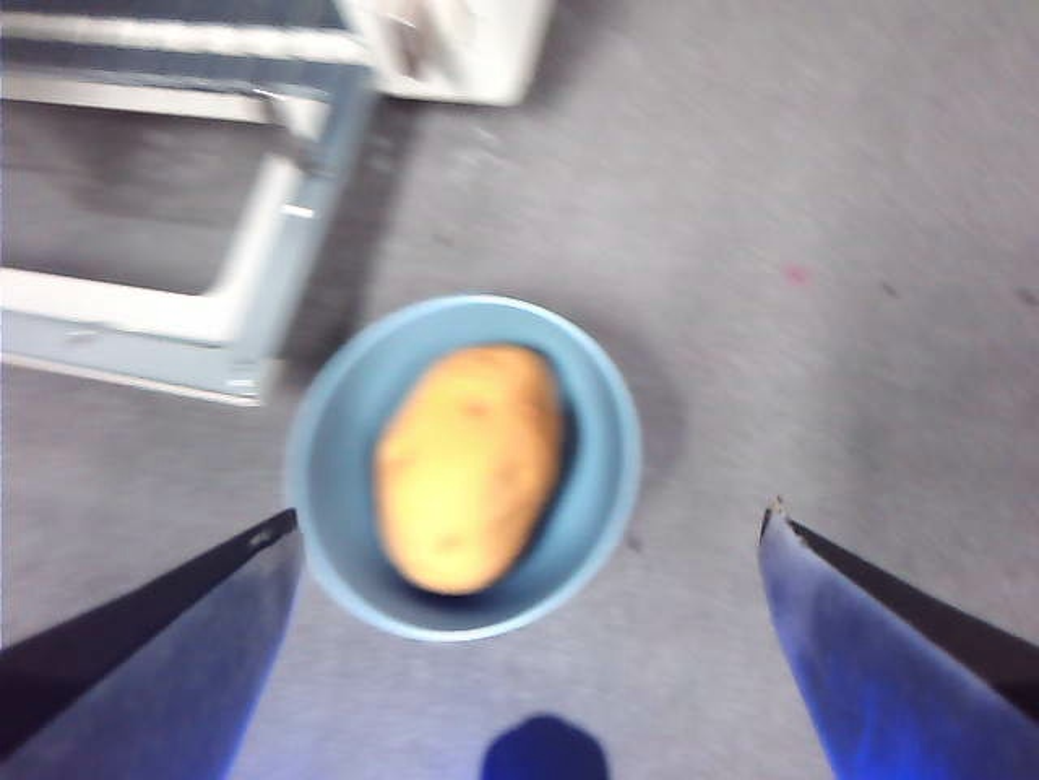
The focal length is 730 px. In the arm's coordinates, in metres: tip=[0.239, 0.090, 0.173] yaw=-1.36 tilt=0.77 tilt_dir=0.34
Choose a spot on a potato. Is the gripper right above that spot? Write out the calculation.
Potato: at (466, 454)
Going straight down, the gripper lands at: (581, 615)
Offset right in the image ≈ -0.036 m
Offset up in the image ≈ 0.048 m
Image right, in the arm's axes = (cos(yaw), sin(yaw)) = (cos(-1.36), sin(-1.36)) = (0.209, -0.978)
Image up, in the arm's axes = (-sin(yaw), cos(yaw)) = (0.978, 0.209)
Move = offset right * image right + offset up * image up = -0.036 * (0.209, -0.978) + 0.048 * (0.978, 0.209) = (0.039, 0.045) m
Target = tip + move = (0.239, 0.090) + (0.039, 0.045) = (0.278, 0.135) m
Length of the move = sqrt(0.039^2 + 0.045^2) = 0.060 m
Lined up (within 0.02 m)? 0.060 >= 0.02, so no
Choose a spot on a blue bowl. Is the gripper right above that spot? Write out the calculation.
Blue bowl: at (354, 394)
Going straight down, the gripper lands at: (581, 615)
Offset right in the image ≈ -0.084 m
Offset up in the image ≈ 0.078 m
Image right, in the arm's axes = (cos(yaw), sin(yaw)) = (cos(-1.36), sin(-1.36)) = (0.209, -0.978)
Image up, in the arm's axes = (-sin(yaw), cos(yaw)) = (0.978, 0.209)
Move = offset right * image right + offset up * image up = -0.084 * (0.209, -0.978) + 0.078 * (0.978, 0.209) = (0.059, 0.098) m
Target = tip + move = (0.239, 0.090) + (0.059, 0.098) = (0.298, 0.188) m
Length of the move = sqrt(0.059^2 + 0.098^2) = 0.114 m
Lined up (within 0.02 m)? 0.114 >= 0.02, so no
